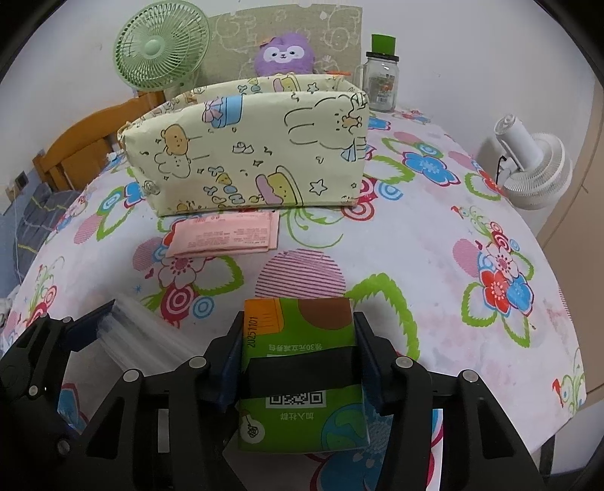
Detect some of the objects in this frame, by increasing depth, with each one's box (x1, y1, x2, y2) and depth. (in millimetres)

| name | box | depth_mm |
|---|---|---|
| cream fabric storage basket | [118, 74, 370, 216] | 141 |
| pink packet | [166, 211, 279, 257] | 167 |
| glass jar | [355, 52, 399, 112] | 353 |

